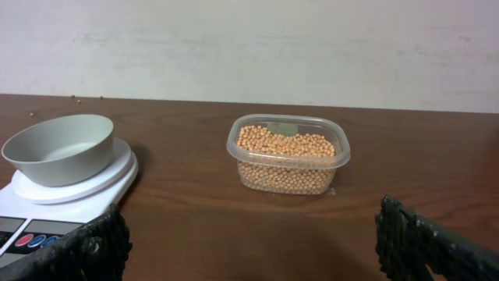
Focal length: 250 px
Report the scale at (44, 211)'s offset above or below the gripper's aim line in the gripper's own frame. It's 12.5 cm down.
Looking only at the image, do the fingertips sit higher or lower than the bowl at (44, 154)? In the image, the fingertips appear lower than the bowl at (44, 154).
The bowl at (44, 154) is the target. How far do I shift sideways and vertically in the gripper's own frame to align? Move the gripper 27.9 cm left and 9.1 cm down.
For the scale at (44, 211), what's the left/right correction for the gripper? Estimate: 23.5 cm left.
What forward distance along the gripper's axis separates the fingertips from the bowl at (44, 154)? The bowl at (44, 154): 22.9 cm.
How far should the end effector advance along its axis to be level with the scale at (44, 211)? Approx. 15.5 cm.
